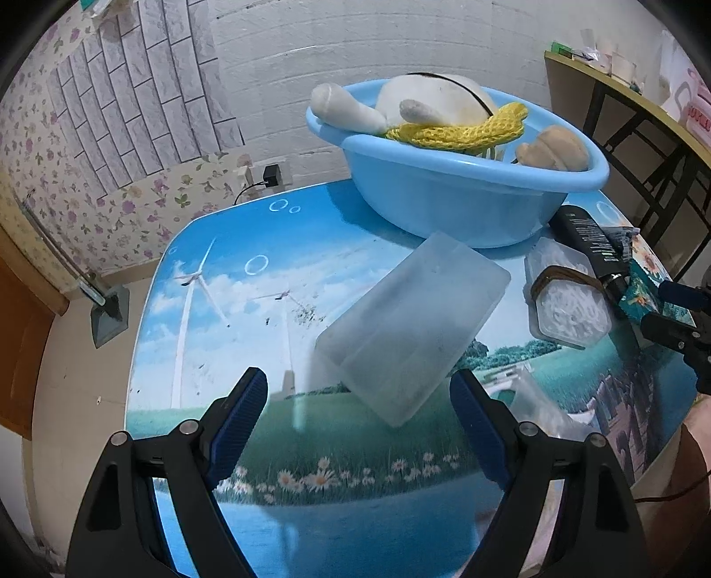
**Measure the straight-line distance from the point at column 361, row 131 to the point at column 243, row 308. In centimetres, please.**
Straight line: 14.3 cm.

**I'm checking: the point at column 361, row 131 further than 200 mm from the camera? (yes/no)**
No

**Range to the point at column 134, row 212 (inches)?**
28.4 in, roughly.

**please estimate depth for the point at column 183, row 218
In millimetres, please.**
Approximately 805 mm.

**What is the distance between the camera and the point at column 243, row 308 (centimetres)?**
Roughly 18.8 cm.

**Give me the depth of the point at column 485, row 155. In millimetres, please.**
123 mm.

